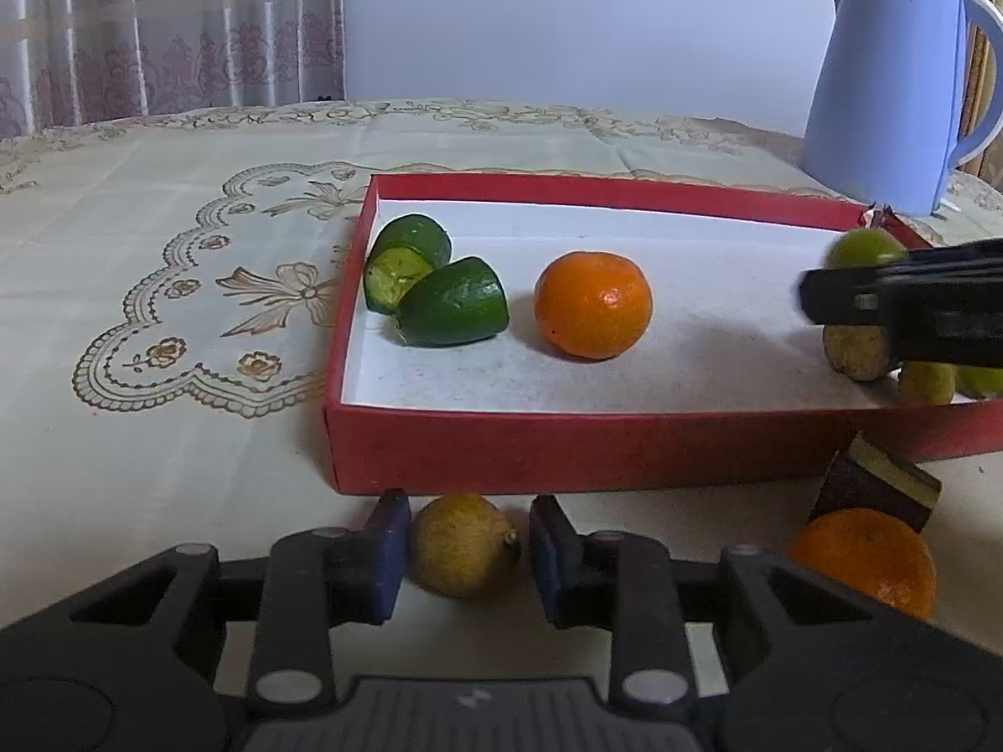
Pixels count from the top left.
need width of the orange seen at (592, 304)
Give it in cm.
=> Around 4.6 centimetres across.
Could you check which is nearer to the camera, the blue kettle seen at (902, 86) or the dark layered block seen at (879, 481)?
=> I'd say the dark layered block.
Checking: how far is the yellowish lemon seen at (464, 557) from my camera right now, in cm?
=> That's 13.6 centimetres.
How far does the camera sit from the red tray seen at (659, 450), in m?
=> The red tray seen at (659, 450) sits about 0.169 metres away.
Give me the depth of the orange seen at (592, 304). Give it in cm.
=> 22.1 centimetres or so.
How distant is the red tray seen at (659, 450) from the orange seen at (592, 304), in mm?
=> Approximately 69 millimetres.
